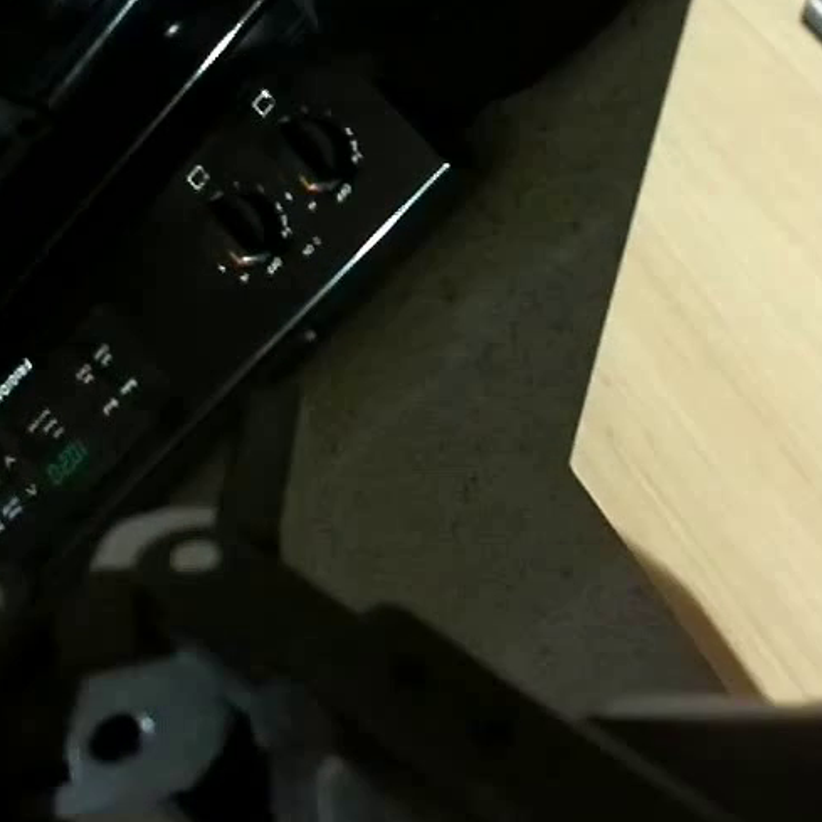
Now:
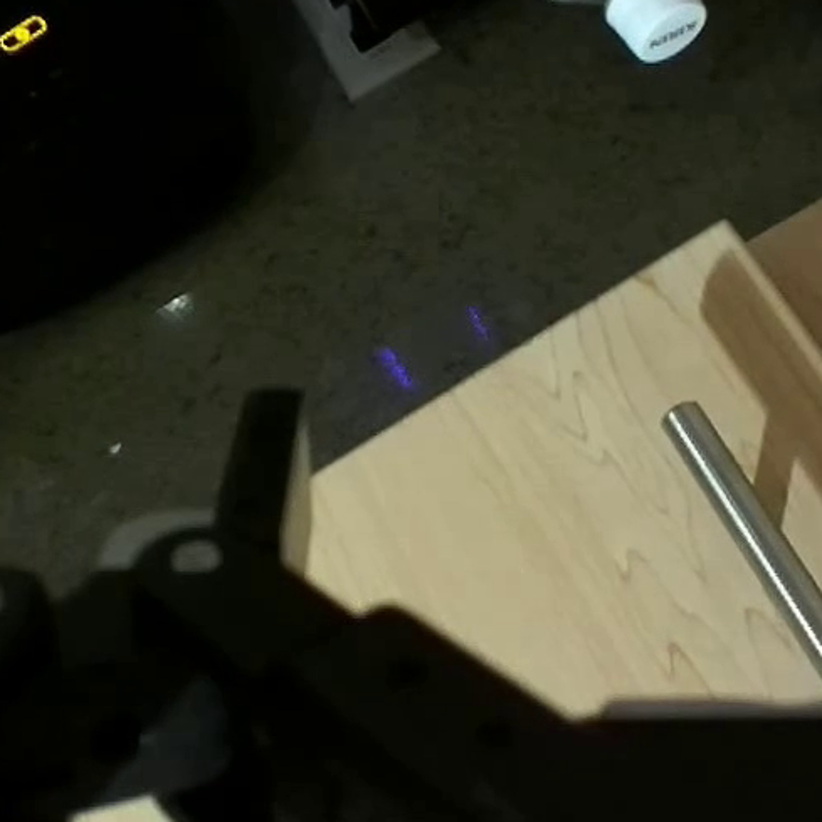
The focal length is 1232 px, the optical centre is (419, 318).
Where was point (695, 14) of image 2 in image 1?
out of view
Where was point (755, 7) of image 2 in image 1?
out of view
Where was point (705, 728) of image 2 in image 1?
on the gripper
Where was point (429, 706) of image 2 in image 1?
on the gripper
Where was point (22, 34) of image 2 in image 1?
out of view
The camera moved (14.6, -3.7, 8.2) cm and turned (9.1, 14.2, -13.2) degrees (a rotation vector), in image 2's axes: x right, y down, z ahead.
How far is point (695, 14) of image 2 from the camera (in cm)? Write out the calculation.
Same point in image 1: out of view, so can't triangulate
Estimated depth ≈ 45.8 cm
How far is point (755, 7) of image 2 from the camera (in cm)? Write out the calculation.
Same point in image 1: out of view, so can't triangulate
Estimated depth ≈ 78.8 cm
